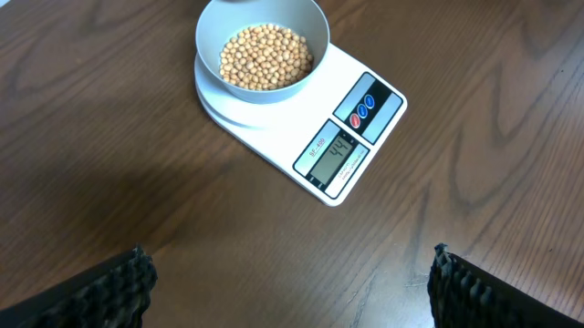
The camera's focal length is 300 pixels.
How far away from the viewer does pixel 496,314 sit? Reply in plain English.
Somewhere near 2.7 in.
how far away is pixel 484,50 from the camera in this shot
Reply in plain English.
It's roughly 14.9 in from the lens.
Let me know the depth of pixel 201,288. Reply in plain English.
11.1 in or so.
